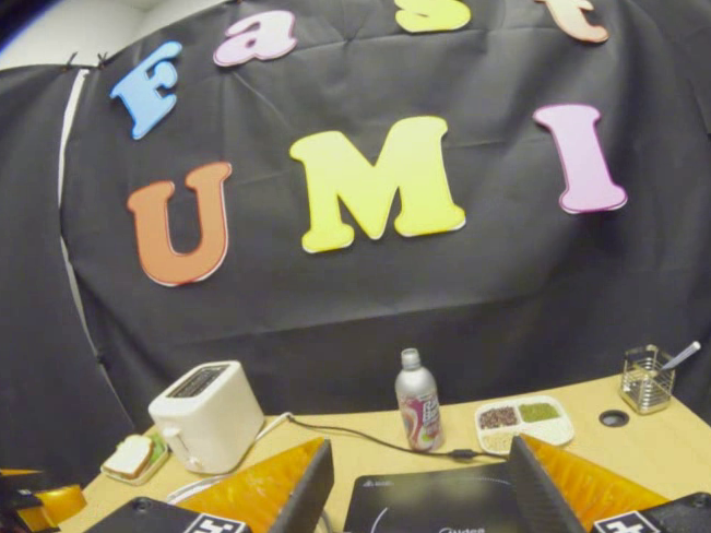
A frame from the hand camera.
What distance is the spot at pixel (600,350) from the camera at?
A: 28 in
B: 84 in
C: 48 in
A
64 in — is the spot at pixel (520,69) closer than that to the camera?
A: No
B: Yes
B
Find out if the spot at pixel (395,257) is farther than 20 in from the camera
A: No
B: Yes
B
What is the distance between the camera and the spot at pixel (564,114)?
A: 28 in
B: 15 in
A
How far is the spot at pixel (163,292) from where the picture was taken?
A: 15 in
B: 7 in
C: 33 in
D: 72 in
C
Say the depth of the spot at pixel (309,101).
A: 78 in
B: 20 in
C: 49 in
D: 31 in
D
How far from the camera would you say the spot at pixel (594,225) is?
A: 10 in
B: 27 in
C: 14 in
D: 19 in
B
